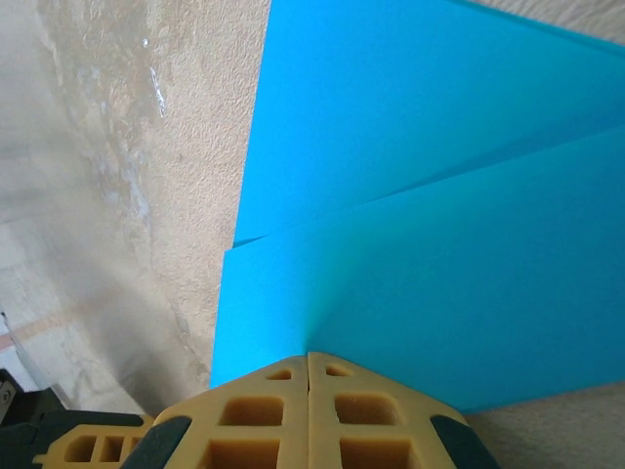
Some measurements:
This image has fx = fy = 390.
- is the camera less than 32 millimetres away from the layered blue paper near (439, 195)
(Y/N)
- N.
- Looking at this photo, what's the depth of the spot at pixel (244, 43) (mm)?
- Maybe 75 millimetres.
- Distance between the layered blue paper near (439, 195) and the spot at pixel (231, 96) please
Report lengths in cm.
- Straight line: 4.9 centimetres.
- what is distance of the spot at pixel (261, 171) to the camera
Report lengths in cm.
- 8.4 centimetres, roughly.
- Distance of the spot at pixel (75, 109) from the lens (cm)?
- Close to 14.3 centimetres.
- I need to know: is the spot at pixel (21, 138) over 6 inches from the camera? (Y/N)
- Y.
